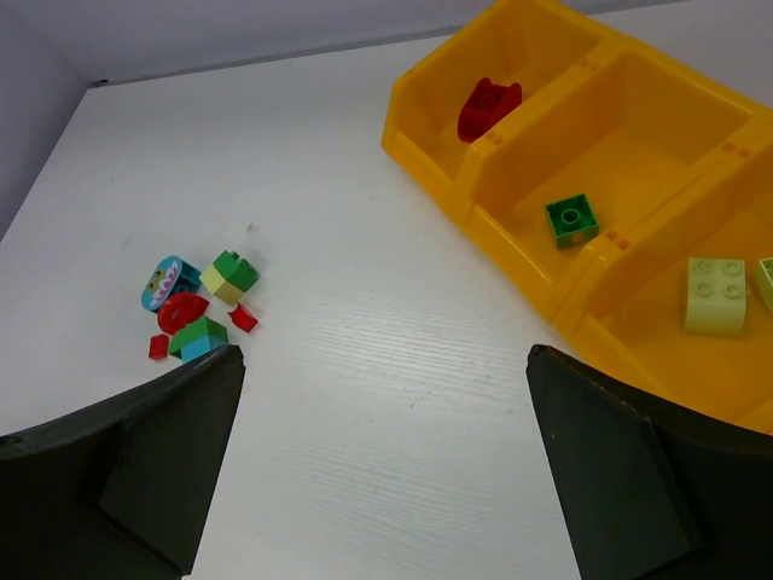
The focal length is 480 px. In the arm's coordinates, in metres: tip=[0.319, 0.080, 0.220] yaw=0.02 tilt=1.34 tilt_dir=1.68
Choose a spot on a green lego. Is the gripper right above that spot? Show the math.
Green lego: pixel (570, 219)
Spot straight below the gripper: (499, 449)
Error right in the picture: about 0.074 m
Error up in the picture: about 0.164 m
Picture right, in the arm's axes = (cos(yaw), sin(yaw)) = (cos(0.02), sin(0.02)) = (1.000, 0.020)
Picture up, in the arm's axes = (-sin(yaw), cos(yaw)) = (-0.020, 1.000)
Move = error right * picture right + error up * picture up = 0.074 * (1.000, 0.020) + 0.164 * (-0.020, 1.000) = (0.071, 0.165) m
New position = tip + move = (0.319, 0.080) + (0.071, 0.165) = (0.390, 0.245) m
Length of the move = sqrt(0.071^2 + 0.165^2) = 0.180 m
Lined up (within 0.02 m)? 0.180 >= 0.02, so no
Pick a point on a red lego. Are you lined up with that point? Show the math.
Red lego: pixel (487, 106)
Spot straight below the gripper: (499, 449)
Error right in the picture: about 0.026 m (measured parallel to the ground, though from here the point appears left of the landing spot)
Error up in the picture: about 0.276 m
Picture right, in the arm's axes = (cos(yaw), sin(yaw)) = (cos(0.02), sin(0.02)) = (1.000, 0.020)
Picture up, in the arm's axes = (-sin(yaw), cos(yaw)) = (-0.020, 1.000)
Move = error right * picture right + error up * picture up = 0.026 * (1.000, 0.020) + 0.276 * (-0.020, 1.000) = (0.020, 0.277) m
New position = tip + move = (0.319, 0.080) + (0.020, 0.277) = (0.339, 0.357) m
Length of the move = sqrt(0.020^2 + 0.277^2) = 0.278 m
Lined up (within 0.02 m)? 0.278 >= 0.02, so no
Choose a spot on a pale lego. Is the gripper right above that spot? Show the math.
Pale lego: pixel (715, 294)
Spot straight below the gripper: (499, 449)
Error right in the picture: about 0.150 m
Error up in the picture: about 0.084 m
Picture right, in the arm's axes = (cos(yaw), sin(yaw)) = (cos(0.02), sin(0.02)) = (1.000, 0.020)
Picture up, in the arm's axes = (-sin(yaw), cos(yaw)) = (-0.020, 1.000)
Move = error right * picture right + error up * picture up = 0.150 * (1.000, 0.020) + 0.084 * (-0.020, 1.000) = (0.148, 0.087) m
New position = tip + move = (0.319, 0.080) + (0.148, 0.087) = (0.467, 0.167) m
Length of the move = sqrt(0.148^2 + 0.087^2) = 0.172 m
Lined up (within 0.02 m)? 0.172 >= 0.02, so no
